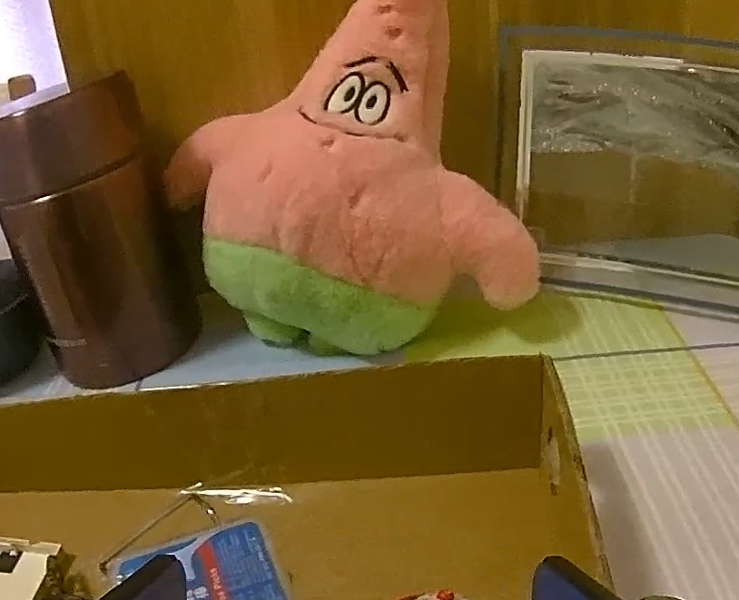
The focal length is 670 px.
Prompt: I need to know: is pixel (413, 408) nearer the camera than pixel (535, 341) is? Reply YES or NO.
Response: YES

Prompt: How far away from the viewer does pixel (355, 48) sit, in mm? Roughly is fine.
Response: 389 millimeters

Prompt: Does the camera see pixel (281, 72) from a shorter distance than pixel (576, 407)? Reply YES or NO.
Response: NO

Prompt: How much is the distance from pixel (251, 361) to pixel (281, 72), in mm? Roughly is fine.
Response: 198 millimeters

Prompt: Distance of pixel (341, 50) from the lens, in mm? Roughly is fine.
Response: 394 millimeters

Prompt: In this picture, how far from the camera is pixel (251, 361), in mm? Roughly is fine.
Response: 432 millimeters

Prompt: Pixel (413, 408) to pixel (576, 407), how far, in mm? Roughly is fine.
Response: 105 millimeters

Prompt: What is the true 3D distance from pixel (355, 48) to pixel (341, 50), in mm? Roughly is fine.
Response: 10 millimeters

